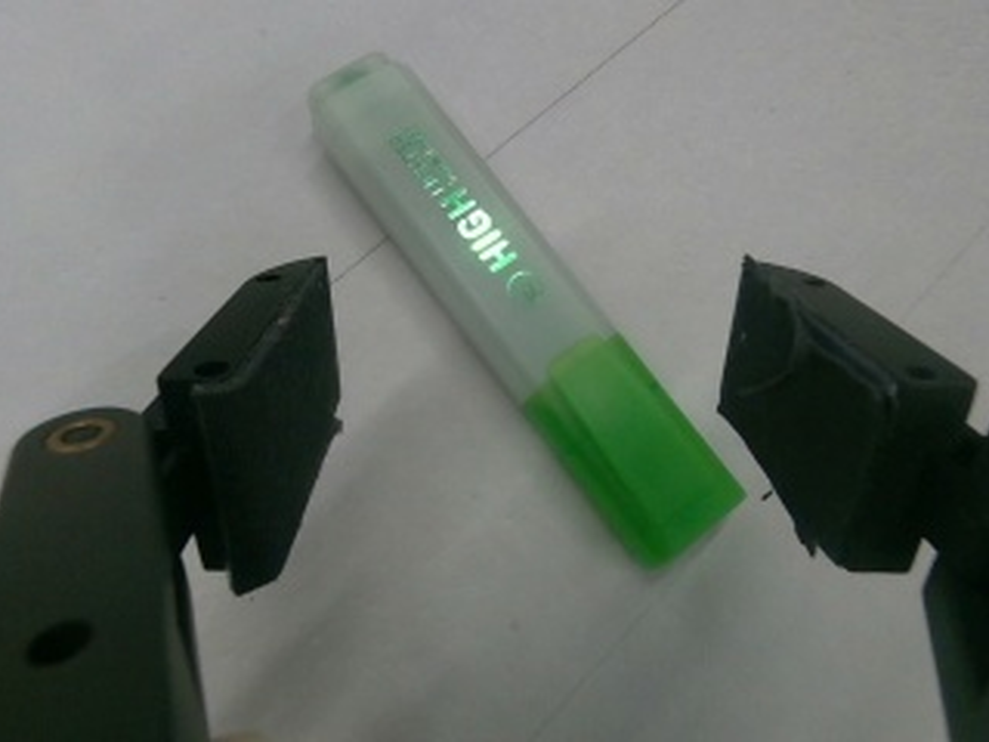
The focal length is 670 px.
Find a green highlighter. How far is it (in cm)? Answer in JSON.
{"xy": [662, 490], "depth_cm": 12.0}
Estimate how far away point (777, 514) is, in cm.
13.1
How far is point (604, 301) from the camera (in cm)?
14.0
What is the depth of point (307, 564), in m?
0.123
